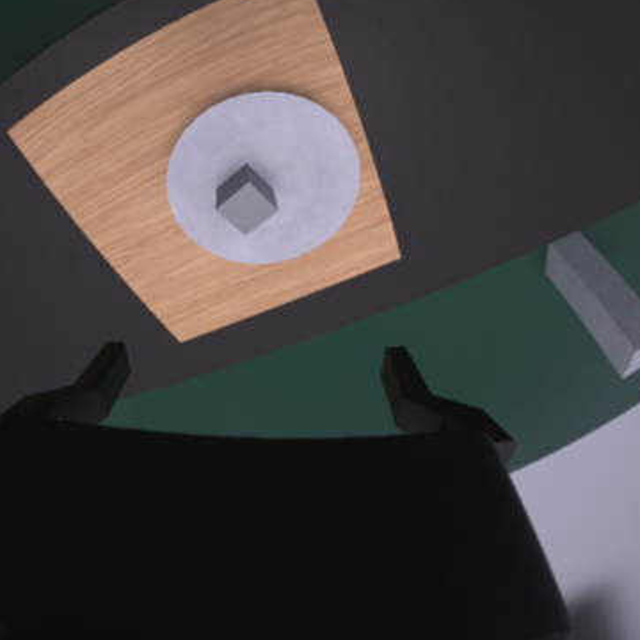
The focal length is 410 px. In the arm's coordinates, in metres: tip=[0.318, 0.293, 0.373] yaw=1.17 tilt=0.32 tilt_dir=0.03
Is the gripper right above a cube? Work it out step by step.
Cube: at (246, 200)
Going straight down, the gripper lands at: (231, 89)
Gap right in the picture ≈ 0.007 m
Gap up in the picture ≈ -0.096 m
Picture right, in the arm's axes = (cos(yaw), sin(yaw)) = (cos(1.17), sin(1.17)) = (0.390, 0.921)
Picture up, in the arm's axes = (-sin(yaw), cos(yaw)) = (-0.921, 0.390)
Move = gap right * picture right + gap up * picture up = 0.007 * (0.390, 0.921) + (-0.096) * (-0.921, 0.390) = (0.091, -0.031) m
Goal = tip + move = (0.318, 0.293) + (0.091, -0.031) = (0.409, 0.262) m
Distance to move = sqrt(0.091^2 + (-0.031)^2) = 0.096 m
Lined up (within 0.02 m)? 0.096 >= 0.02, so no
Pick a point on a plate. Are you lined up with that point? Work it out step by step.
Plate: at (281, 157)
Going straight down, the gripper lands at: (231, 89)
Gap right in the picture ≈ 0.046 m
Gap up in the picture ≈ -0.074 m
Picture right, in the arm's axes = (cos(yaw), sin(yaw)) = (cos(1.17), sin(1.17)) = (0.390, 0.921)
Picture up, in the arm's axes = (-sin(yaw), cos(yaw)) = (-0.921, 0.390)
Move = gap right * picture right + gap up * picture up = 0.046 * (0.390, 0.921) + (-0.074) * (-0.921, 0.390) = (0.086, 0.014) m
Goal = tip + move = (0.318, 0.293) + (0.086, 0.014) = (0.404, 0.307) m
Distance to move = sqrt(0.086^2 + 0.014^2) = 0.087 m
Lined up (within 0.02 m)? 0.087 >= 0.02, so no
